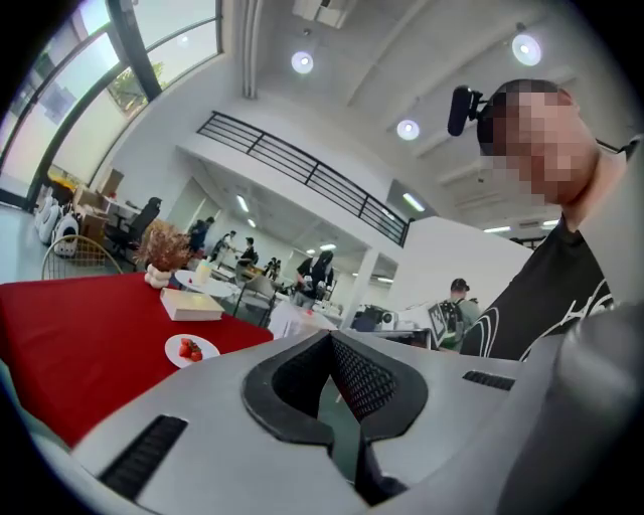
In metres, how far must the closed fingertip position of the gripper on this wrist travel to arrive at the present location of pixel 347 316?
3.528

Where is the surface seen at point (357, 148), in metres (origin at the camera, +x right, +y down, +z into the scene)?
(0.907, -3.059, 3.758)

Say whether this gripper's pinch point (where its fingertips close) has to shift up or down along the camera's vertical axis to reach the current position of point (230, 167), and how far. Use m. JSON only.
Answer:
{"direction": "up", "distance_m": 1.858}

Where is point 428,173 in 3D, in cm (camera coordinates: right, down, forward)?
(344.7, -278.6, 420.7)

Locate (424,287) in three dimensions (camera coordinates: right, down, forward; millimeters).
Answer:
(2049, 651, 2831)

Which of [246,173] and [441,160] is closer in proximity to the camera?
[246,173]

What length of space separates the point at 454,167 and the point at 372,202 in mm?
3158

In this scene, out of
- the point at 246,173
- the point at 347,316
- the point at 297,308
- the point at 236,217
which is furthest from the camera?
the point at 236,217

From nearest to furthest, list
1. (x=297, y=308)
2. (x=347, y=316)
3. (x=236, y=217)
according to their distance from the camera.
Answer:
(x=297, y=308)
(x=347, y=316)
(x=236, y=217)

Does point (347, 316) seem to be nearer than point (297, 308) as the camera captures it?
No

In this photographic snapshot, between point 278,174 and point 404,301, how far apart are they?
12.714 feet

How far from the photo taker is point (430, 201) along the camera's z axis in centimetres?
423.1

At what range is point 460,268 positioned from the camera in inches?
89.12

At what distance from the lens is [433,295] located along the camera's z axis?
8.404 ft

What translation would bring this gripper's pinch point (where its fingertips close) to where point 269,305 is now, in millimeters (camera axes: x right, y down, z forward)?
(-835, 670, 1994)

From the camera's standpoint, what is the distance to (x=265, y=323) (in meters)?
2.294

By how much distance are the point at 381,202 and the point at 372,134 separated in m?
2.131

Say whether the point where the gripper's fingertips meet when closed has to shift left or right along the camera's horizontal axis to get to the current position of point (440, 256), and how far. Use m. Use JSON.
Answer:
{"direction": "right", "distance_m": 2.394}

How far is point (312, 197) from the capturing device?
3.142 m

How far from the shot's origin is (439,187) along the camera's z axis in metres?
4.354

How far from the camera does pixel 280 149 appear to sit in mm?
2995

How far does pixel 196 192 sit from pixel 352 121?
521.8cm

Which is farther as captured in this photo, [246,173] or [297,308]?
[246,173]

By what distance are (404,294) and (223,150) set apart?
509.6 cm

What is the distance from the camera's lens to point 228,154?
2.537 metres

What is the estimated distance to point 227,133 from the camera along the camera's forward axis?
8.598ft

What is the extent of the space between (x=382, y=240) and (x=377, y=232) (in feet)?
0.821
